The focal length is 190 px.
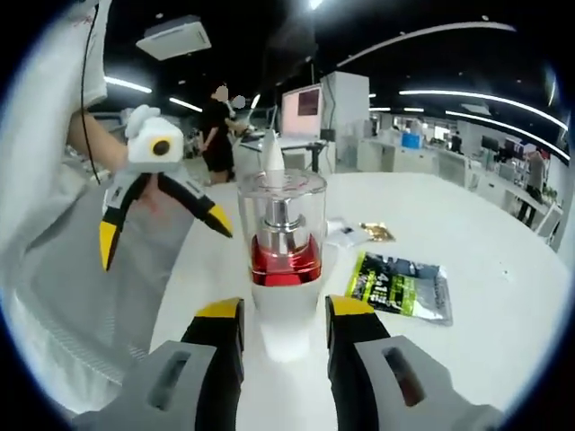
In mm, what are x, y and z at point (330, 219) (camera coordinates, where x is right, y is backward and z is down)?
(98, -406, 7)

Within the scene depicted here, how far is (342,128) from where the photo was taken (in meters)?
4.079

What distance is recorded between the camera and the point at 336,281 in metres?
0.242

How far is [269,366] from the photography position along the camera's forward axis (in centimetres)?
13.9

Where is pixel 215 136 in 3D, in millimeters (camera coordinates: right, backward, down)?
(-688, -1679, -783)

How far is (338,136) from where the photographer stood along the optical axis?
414.2 cm

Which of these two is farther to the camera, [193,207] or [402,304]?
[193,207]

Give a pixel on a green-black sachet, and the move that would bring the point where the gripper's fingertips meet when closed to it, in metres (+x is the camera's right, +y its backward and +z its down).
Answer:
[401, 289], offset (0.144, -0.079, 0.043)

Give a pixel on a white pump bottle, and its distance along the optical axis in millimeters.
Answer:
(287,270), 86 millimeters

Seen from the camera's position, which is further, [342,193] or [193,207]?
[342,193]

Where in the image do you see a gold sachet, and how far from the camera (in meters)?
(377, 233), 0.340 meters

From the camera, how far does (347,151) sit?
4259 mm

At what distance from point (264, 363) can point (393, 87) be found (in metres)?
6.185

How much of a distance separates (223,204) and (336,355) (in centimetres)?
49.4

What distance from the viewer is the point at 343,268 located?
0.265m

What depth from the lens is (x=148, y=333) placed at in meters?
0.159

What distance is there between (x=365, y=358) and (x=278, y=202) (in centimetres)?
7.0

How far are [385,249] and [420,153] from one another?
259.7cm

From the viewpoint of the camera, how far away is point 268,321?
10.4cm

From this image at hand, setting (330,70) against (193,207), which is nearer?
(193,207)
